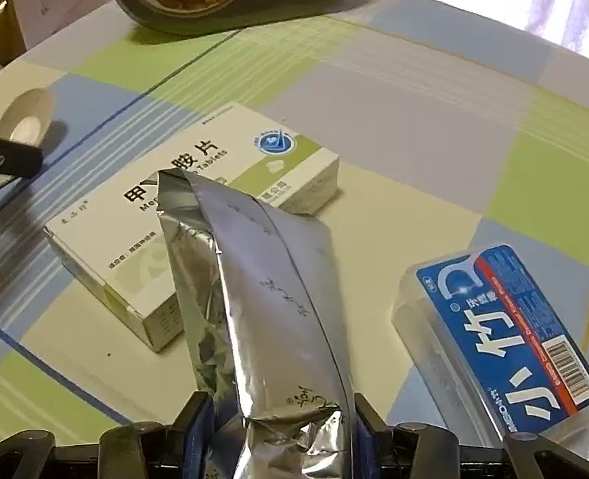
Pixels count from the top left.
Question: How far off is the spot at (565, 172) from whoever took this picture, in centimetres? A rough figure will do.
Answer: 29

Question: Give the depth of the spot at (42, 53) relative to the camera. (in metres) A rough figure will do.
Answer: 0.35

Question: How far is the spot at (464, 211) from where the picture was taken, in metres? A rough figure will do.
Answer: 0.25

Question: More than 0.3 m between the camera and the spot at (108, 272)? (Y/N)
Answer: N

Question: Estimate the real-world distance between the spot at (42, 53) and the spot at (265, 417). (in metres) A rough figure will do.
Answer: 0.37

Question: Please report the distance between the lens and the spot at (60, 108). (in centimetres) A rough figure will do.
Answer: 30

